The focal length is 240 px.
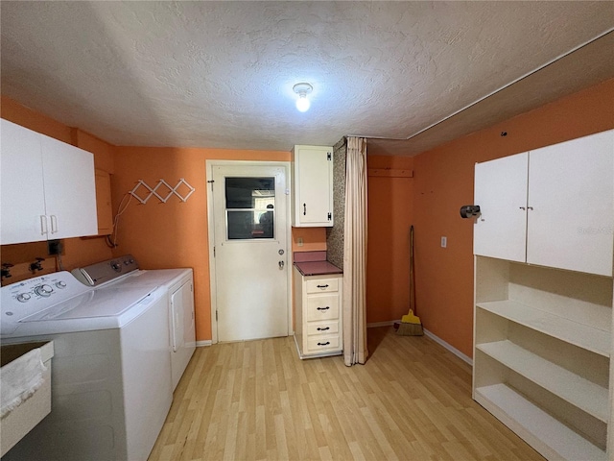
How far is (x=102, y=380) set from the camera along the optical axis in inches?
49.7

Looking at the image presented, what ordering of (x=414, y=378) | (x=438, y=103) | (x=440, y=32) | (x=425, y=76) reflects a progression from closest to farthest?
1. (x=440, y=32)
2. (x=425, y=76)
3. (x=438, y=103)
4. (x=414, y=378)

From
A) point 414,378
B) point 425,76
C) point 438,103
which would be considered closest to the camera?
point 425,76

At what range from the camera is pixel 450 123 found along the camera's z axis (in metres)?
2.08

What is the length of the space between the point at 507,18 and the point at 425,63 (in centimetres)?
34

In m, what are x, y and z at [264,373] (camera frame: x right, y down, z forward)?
(-0.42, 1.39, 2.32)

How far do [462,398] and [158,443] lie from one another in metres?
2.31

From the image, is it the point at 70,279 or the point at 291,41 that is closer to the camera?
the point at 291,41

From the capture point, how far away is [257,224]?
293 cm

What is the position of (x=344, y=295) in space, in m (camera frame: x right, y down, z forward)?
(0.39, 0.66, 2.44)

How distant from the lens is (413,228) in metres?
3.24

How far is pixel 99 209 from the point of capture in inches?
90.0

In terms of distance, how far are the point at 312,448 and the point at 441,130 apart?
109 inches

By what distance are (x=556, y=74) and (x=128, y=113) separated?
9.23ft

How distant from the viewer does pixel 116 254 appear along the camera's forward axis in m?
2.64

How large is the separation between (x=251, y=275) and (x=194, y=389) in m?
1.23

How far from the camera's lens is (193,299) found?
275 cm

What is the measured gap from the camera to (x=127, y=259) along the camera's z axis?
8.05ft

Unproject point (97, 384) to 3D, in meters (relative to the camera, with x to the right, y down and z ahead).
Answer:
(-1.11, 0.81, 1.26)

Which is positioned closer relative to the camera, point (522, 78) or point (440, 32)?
point (440, 32)

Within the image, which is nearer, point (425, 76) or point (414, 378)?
point (425, 76)

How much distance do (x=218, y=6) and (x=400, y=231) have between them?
2.99 m

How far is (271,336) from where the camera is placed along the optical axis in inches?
118
